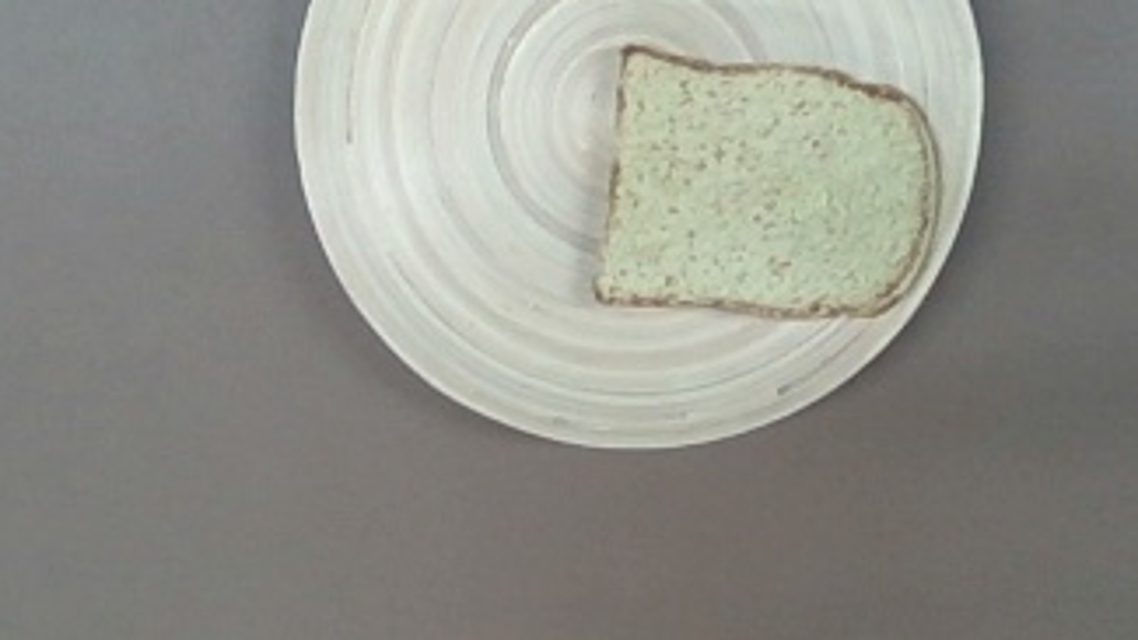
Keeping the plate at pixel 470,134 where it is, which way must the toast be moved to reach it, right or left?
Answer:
left
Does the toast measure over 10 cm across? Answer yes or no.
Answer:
Yes
